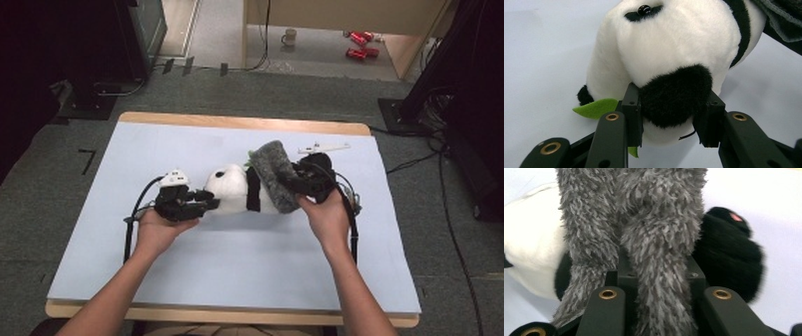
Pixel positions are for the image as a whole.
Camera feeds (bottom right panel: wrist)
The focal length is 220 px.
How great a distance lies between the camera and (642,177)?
83 mm

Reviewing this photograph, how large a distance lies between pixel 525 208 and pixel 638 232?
142 mm

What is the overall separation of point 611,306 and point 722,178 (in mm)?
296

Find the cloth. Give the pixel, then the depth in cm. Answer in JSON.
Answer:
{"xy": [642, 203], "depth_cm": 8.4}

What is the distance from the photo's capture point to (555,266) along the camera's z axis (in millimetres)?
164

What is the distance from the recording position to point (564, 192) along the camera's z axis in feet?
0.315

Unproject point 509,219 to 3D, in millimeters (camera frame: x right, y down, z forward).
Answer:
(-124, -28, 175)

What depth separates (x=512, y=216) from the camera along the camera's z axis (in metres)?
0.176

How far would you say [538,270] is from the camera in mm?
170

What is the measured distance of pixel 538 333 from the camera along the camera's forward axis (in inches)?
2.24

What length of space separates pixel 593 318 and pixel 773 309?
21.3 centimetres

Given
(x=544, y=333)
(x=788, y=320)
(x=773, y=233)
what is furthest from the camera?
(x=773, y=233)

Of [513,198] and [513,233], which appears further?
[513,198]

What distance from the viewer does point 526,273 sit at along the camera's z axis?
0.182 meters

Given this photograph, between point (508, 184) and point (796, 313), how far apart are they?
46.6 centimetres

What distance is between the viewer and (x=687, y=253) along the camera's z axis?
0.085m

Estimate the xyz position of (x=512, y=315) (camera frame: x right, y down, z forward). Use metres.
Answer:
(-0.172, 0.078, 0.250)

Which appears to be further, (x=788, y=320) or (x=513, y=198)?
(x=513, y=198)
